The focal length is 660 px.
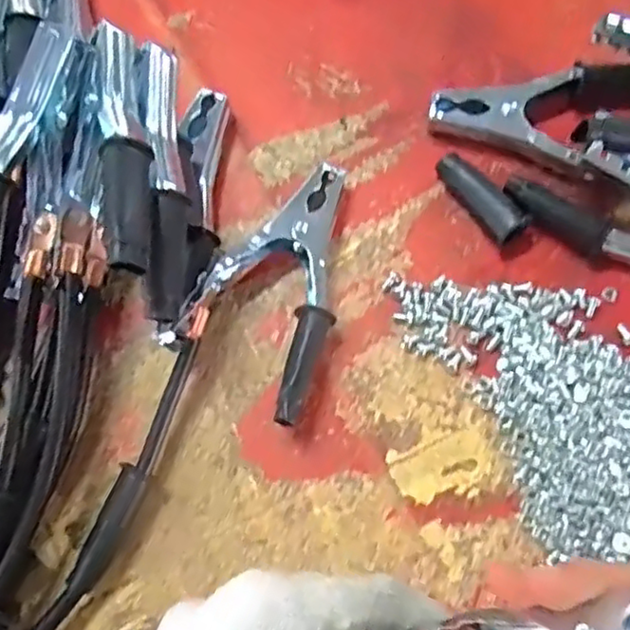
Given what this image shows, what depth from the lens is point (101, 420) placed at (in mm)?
357

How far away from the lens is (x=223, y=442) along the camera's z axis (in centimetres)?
35.1

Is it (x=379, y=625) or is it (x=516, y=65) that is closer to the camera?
(x=379, y=625)

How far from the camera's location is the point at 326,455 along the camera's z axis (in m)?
0.35

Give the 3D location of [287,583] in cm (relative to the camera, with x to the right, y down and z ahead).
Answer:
(-1.0, 9.6, 23.6)

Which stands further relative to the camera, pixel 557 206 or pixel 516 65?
pixel 516 65

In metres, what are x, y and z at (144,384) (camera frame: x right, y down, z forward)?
(-0.093, 0.038, 0.360)

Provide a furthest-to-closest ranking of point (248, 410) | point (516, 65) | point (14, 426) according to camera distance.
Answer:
point (516, 65) > point (248, 410) > point (14, 426)

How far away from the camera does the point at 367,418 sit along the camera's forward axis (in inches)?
13.83

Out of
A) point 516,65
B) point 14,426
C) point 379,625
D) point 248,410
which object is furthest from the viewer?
point 516,65

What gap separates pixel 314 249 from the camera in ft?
1.18

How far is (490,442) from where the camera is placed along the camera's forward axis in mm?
346

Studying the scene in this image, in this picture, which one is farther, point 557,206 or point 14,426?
point 557,206

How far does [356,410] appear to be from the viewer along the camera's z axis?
1.158 feet

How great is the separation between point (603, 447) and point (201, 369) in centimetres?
21.1

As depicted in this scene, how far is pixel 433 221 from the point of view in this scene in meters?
0.38

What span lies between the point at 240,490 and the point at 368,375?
91 millimetres

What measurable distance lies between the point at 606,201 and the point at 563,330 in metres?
0.09

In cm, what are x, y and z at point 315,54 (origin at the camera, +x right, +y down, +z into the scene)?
(0.0, -16.5, 41.9)

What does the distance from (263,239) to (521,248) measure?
0.482 ft

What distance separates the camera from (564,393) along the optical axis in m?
0.34

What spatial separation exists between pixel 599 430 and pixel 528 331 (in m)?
0.06

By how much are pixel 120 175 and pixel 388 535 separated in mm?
217
